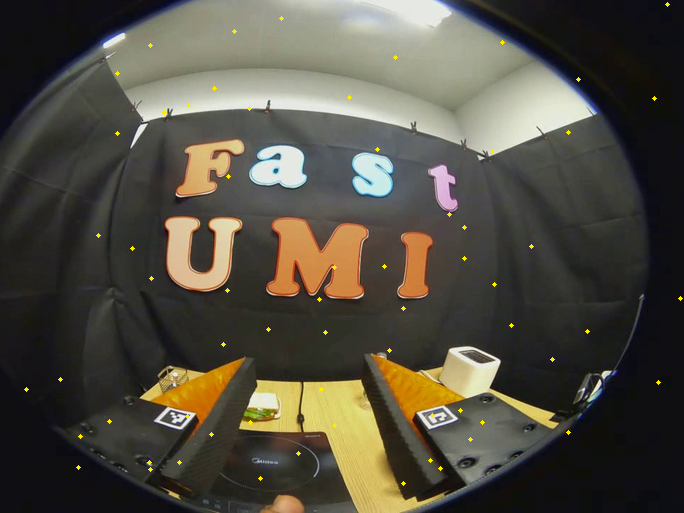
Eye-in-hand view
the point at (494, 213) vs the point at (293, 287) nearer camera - the point at (293, 287)
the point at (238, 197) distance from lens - 0.749 m
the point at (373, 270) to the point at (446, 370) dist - 0.532 m
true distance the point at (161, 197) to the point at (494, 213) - 1.597 m
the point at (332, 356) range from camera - 0.801 m
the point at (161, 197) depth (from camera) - 0.684 m
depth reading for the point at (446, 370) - 0.685 m
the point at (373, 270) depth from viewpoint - 0.844 m
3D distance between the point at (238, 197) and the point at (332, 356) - 0.780 m
